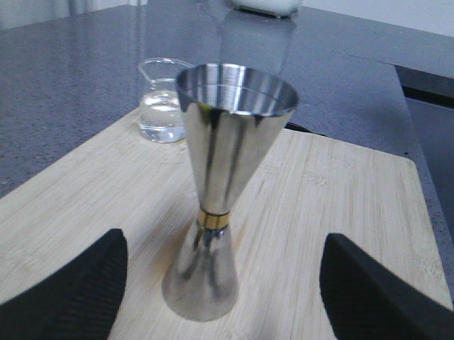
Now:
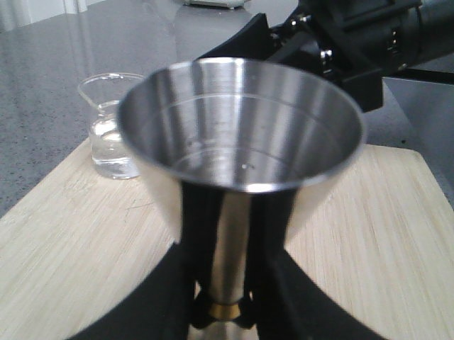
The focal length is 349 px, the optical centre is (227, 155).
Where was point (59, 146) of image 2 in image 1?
[112, 113]
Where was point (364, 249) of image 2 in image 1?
[340, 222]
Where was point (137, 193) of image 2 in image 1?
[169, 154]
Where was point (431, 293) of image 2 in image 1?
[385, 260]
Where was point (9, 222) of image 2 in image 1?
[73, 158]
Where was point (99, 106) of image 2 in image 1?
[152, 81]
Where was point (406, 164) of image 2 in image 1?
[399, 169]
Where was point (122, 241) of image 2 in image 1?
[153, 184]
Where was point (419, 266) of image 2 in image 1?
[382, 241]
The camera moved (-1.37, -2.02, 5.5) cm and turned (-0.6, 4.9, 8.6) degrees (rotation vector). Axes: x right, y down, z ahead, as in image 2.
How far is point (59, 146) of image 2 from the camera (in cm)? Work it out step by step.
Match in image 1: (112, 113)
Lens distortion: small
Without the rotation = (112, 113) rotated by (0.6, -4.9, -8.6) degrees = (72, 128)
Disparity in y = 128 - 146 = -18 px
Pixels from centre = 128 - 155 = -27 px
Depth = (focal length * move down - pixels from centre * move ahead) / disparity = (349 * (-2.02) - (-27) * 5.5) / (-18) = (-704.98 - (-148.5)) / (-18) = -556.48 / (-18) = 30.9 cm
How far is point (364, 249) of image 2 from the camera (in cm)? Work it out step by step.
Match in image 1: (340, 222)
Lens distortion: small
Without the rotation = (340, 222) rotated by (0.6, -4.9, -8.6) degrees = (316, 202)
Disparity in x = 316 - 364 = -48 px
Pixels from centre = 316 - 227 = 89 px
Depth = (focal length * move right - pixels from centre * move ahead) / disparity = (349 * (-1.37) - 89 * 5.5) / (-48) = (-478.13 - 489.5) / (-48) = -967.63 / (-48) = 20.2 cm
